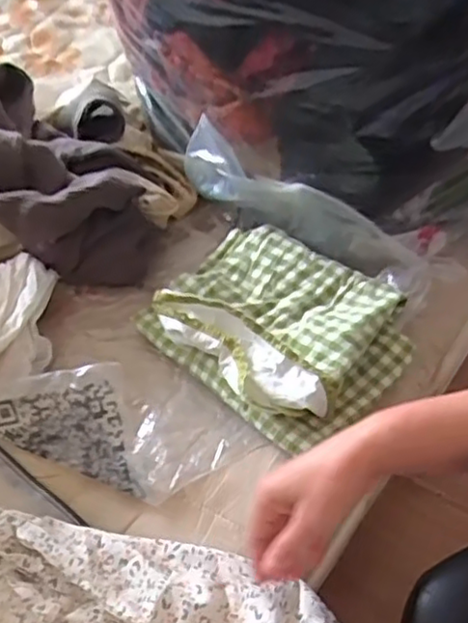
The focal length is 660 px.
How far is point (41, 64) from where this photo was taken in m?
1.056

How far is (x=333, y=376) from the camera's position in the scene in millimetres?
596

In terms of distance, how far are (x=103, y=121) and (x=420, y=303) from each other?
44.5 cm

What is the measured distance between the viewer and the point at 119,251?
0.760 metres

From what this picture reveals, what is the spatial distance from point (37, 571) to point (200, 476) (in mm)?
169

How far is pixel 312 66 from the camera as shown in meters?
0.644

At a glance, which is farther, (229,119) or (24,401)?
(229,119)

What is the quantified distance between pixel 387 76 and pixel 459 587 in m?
0.450

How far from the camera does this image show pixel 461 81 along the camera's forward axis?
632 millimetres

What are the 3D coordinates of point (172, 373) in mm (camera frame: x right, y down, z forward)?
(-65, 71, 698)

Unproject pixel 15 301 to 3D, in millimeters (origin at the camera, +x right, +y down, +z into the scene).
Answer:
(-220, -3, 690)

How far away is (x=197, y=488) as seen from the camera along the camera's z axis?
0.601m

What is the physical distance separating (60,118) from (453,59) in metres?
0.470

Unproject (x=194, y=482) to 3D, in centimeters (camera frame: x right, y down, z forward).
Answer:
(-3.8, 16.4, 60.5)

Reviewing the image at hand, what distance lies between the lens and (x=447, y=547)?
973mm

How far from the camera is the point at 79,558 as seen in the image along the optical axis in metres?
0.525

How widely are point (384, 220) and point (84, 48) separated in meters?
0.556

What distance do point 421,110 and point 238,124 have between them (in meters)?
0.172

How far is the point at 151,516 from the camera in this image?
58.5cm
